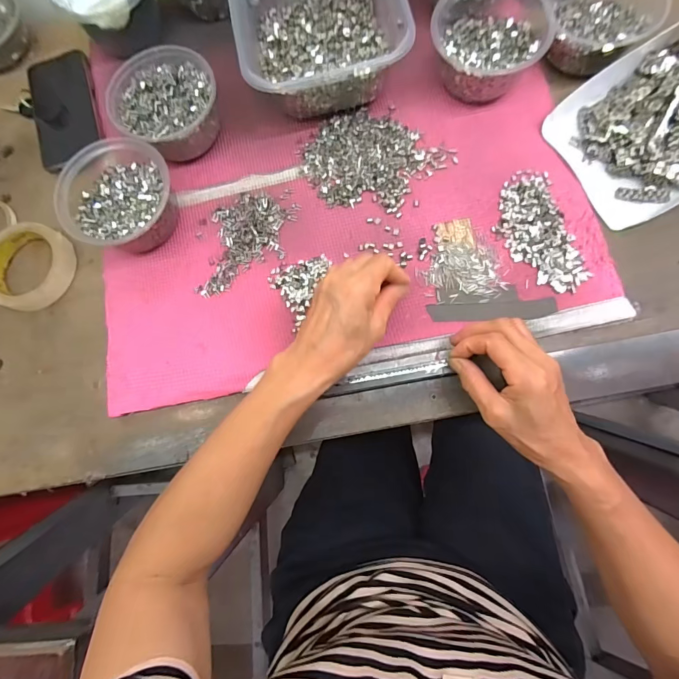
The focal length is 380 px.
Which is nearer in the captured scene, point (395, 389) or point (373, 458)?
point (395, 389)

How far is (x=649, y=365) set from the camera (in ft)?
1.19

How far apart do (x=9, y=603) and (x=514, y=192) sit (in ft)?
2.99

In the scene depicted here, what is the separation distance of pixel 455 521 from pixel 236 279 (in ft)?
1.28

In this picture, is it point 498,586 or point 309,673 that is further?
point 498,586

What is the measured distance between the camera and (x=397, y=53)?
0.38 metres

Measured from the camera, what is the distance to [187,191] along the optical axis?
0.44 metres

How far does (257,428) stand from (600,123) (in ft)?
1.51

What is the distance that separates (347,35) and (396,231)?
249mm

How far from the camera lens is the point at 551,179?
1.318 ft

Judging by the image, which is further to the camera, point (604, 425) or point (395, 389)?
point (604, 425)

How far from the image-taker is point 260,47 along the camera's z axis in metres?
0.43

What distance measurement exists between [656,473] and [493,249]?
0.43 m

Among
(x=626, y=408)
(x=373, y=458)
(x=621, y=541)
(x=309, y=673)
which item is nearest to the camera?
(x=309, y=673)

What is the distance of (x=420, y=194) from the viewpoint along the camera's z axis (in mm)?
413

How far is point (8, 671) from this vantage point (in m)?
0.39

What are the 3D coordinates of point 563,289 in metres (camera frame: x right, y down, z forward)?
(0.220, -0.049, 0.376)

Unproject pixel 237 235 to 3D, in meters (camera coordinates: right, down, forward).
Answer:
(-0.111, -0.113, 0.417)

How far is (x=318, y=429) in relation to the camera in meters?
0.38

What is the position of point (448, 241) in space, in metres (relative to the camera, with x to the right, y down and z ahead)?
(0.113, -0.102, 0.398)

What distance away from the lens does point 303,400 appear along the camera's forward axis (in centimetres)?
30.7

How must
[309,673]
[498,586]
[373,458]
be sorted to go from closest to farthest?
[309,673]
[498,586]
[373,458]

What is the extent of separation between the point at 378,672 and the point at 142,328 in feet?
1.20
